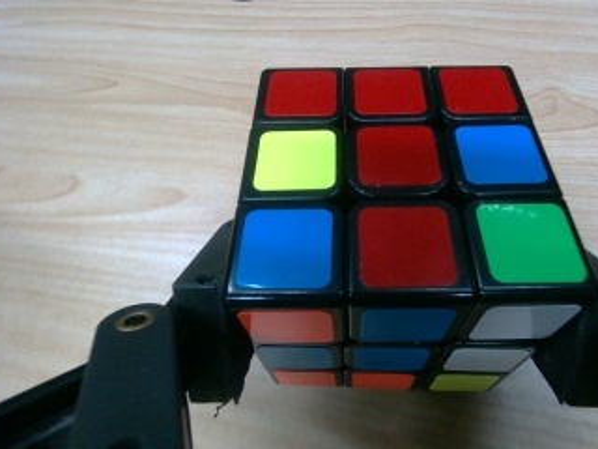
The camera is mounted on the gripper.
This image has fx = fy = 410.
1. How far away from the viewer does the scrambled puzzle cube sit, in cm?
The camera is 5.9 cm from the scrambled puzzle cube.
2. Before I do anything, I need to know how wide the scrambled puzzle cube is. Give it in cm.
Around 5.2 cm across.
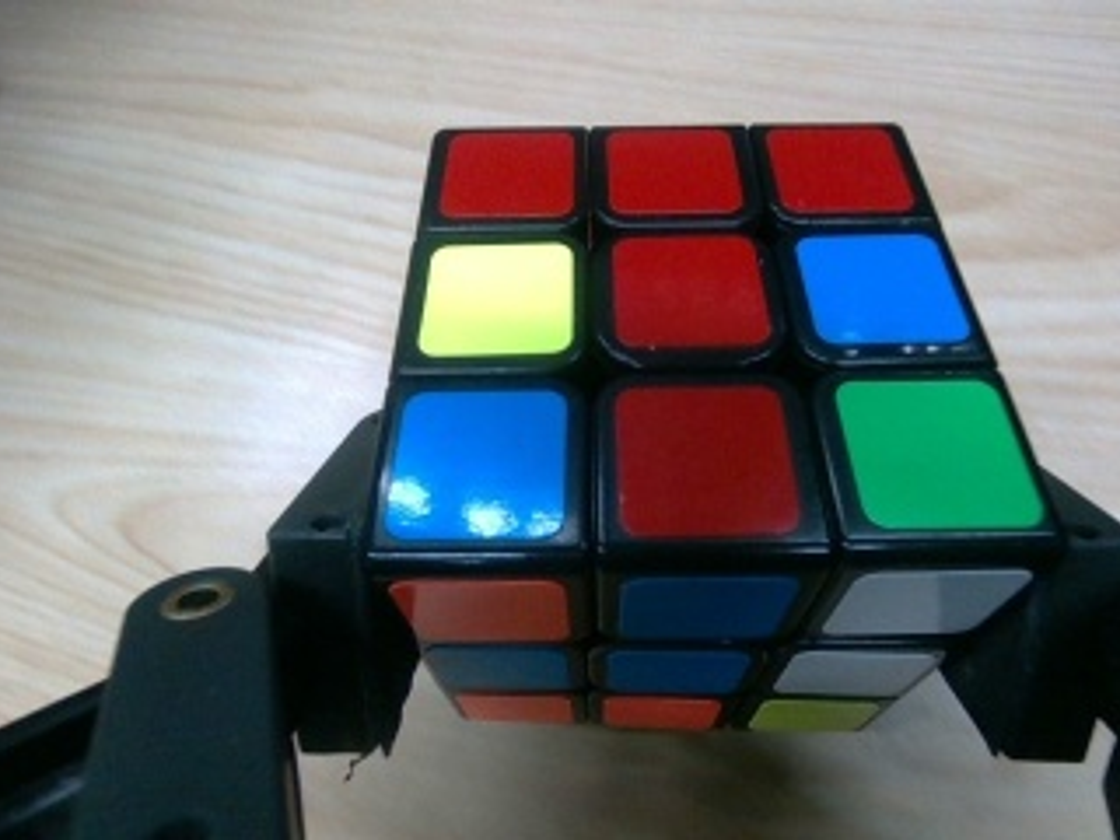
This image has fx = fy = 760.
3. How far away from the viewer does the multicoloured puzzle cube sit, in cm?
The camera is 5.9 cm from the multicoloured puzzle cube.
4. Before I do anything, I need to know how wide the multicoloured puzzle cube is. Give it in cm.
Around 5.2 cm across.
